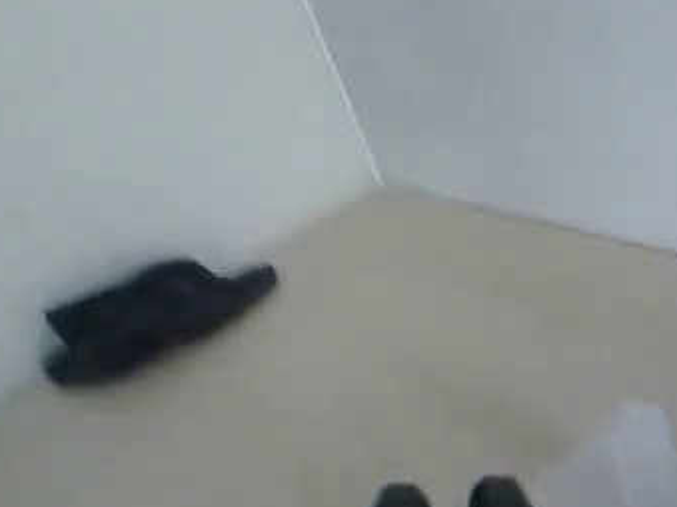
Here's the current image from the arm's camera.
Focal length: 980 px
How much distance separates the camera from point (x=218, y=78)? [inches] Roughly 36.8 inches.
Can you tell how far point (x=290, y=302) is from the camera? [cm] Roughly 87.9 centimeters.
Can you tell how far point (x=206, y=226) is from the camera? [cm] Roughly 96.6 centimeters.
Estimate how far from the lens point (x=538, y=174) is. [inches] Roughly 31.0 inches.
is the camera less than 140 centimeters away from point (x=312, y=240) Yes.
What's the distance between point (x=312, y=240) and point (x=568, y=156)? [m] Roughly 0.337 meters.
